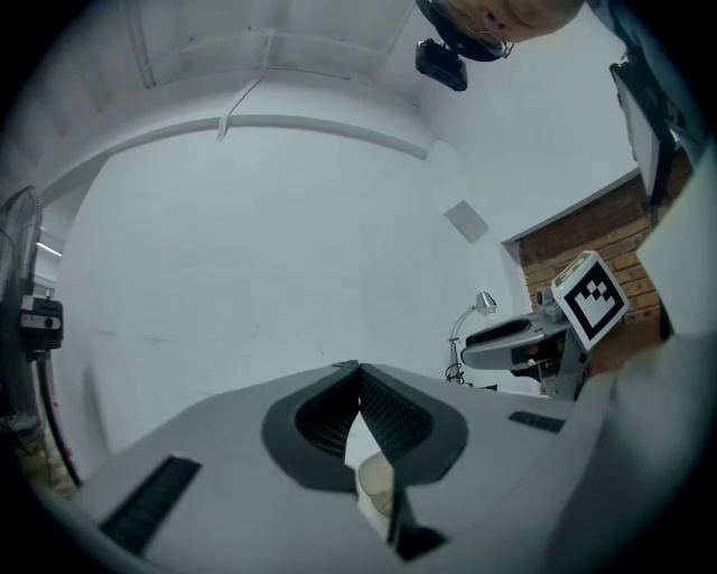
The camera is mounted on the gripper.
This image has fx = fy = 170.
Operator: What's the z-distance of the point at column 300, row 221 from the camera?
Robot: 56.0 cm
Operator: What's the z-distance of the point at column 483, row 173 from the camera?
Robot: 71.8 cm
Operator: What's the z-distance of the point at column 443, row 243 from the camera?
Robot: 75.6 cm
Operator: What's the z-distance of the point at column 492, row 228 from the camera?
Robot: 71.1 cm
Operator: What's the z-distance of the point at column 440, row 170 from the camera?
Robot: 85.0 cm
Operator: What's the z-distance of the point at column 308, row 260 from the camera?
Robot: 53.8 cm
